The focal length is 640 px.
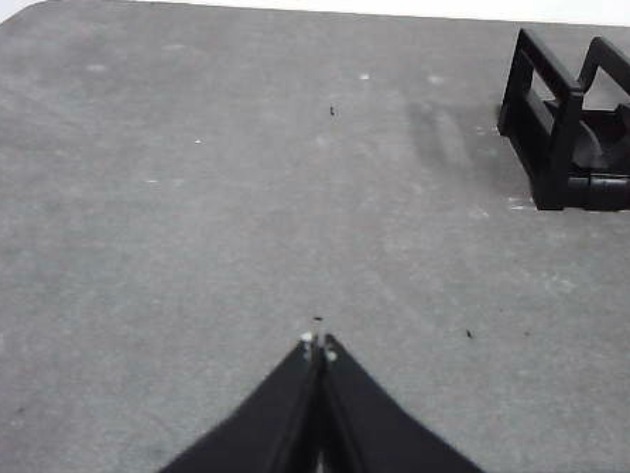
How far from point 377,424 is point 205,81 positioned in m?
0.492

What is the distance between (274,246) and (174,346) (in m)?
0.089

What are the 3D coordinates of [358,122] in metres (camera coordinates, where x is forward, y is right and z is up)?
(0.491, 0.033, 0.088)

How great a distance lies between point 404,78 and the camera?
57.1cm

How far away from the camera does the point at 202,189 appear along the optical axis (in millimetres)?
400

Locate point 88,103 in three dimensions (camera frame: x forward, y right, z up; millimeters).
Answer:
(499, -176, 103)

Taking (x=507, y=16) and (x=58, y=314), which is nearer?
(x=58, y=314)

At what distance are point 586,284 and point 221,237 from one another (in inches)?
7.78

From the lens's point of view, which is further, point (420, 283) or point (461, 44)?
point (461, 44)

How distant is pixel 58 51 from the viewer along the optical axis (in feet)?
1.949

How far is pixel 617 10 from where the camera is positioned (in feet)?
2.410

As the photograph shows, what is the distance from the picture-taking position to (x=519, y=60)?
460mm

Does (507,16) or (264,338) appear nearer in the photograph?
(264,338)

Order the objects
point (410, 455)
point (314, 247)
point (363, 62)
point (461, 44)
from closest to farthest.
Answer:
1. point (410, 455)
2. point (314, 247)
3. point (363, 62)
4. point (461, 44)

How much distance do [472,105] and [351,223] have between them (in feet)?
0.696

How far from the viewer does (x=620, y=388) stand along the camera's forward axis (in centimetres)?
27.9

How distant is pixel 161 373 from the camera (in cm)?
27.6

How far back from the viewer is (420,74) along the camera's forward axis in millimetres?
579

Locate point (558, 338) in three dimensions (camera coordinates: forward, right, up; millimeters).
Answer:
(303, 115, -48)

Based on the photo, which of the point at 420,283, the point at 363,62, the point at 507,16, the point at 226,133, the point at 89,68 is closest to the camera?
the point at 420,283

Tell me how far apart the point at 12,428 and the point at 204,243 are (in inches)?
5.37

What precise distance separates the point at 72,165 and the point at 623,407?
34.3 centimetres

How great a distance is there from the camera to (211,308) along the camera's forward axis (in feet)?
1.021
